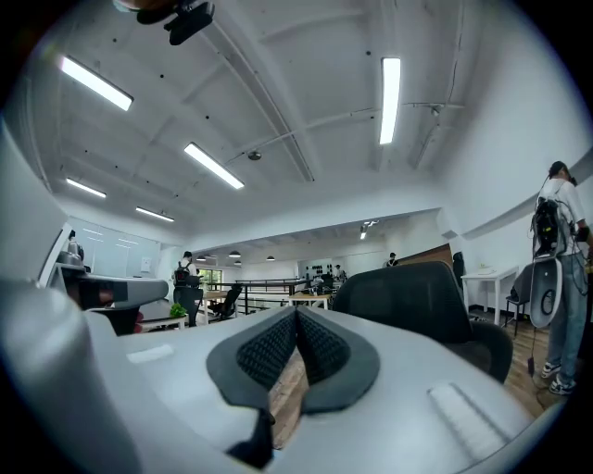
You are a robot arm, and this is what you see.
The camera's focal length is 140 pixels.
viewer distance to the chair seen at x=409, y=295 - 0.25 meters.
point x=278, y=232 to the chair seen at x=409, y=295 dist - 3.32 meters.
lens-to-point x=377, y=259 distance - 4.47 meters.
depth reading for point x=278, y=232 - 3.48 meters.
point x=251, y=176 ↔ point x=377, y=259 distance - 4.78 meters.
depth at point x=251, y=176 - 3.39 meters.
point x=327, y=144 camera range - 2.52 meters.
